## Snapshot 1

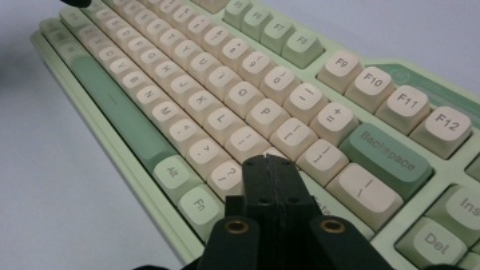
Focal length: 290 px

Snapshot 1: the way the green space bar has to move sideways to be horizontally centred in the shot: right.
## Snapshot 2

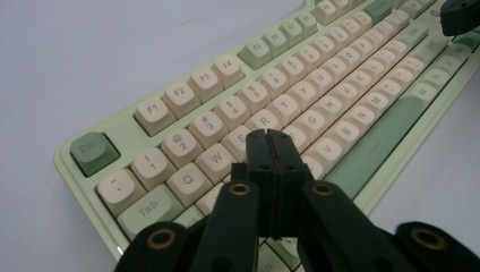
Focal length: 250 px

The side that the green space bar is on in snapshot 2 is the right.
